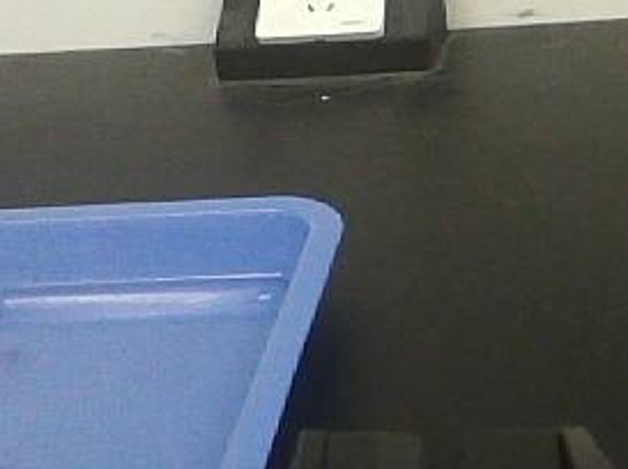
<question>From the camera, how far is the spot at (x=493, y=419) (cm)? Number only.</question>
<answer>40.1</answer>
<question>Work out how far the spot at (x=456, y=58) is from the camera's viewpoint. (Unit: cm) Number only.</question>
<answer>73.6</answer>
<question>What is the distance between the camera and the spot at (x=371, y=247) (cm)? Number only.</question>
<answer>52.7</answer>
<question>I'd like the distance from the camera to the spot at (x=205, y=362). (Unit: cm) Number only.</question>
<answer>45.8</answer>
<question>distance from the spot at (x=263, y=336) to the spot at (x=86, y=431) (cm)? Number only.</question>
<answer>7.8</answer>
